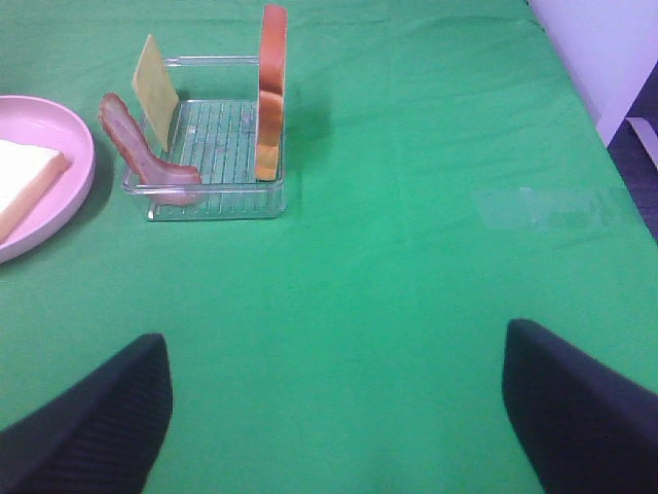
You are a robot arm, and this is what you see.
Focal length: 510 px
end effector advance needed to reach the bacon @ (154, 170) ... 34cm.
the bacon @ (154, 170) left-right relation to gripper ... Left.
